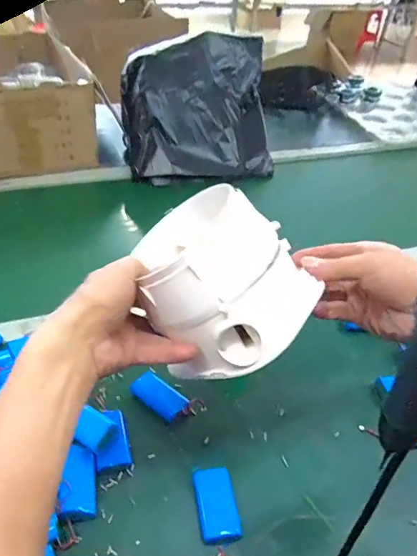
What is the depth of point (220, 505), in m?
0.421
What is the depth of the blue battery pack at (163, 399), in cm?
51.5
